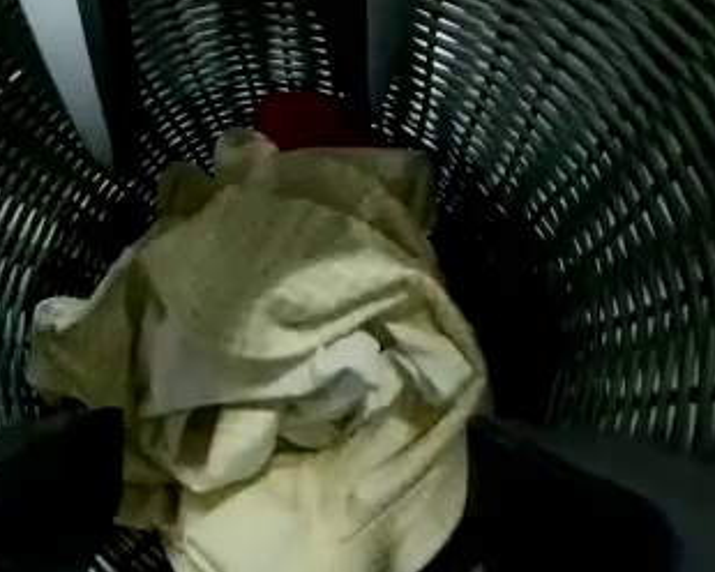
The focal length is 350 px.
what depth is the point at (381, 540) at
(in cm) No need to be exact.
It's about 15 cm away.
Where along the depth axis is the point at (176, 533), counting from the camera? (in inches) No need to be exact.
Roughly 6 in from the viewpoint.
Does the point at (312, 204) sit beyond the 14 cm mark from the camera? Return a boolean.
true
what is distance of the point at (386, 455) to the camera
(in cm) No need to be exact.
17 cm.
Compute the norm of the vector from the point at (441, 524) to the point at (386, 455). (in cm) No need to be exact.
Straight line: 5 cm.
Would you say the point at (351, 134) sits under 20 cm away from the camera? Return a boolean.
false
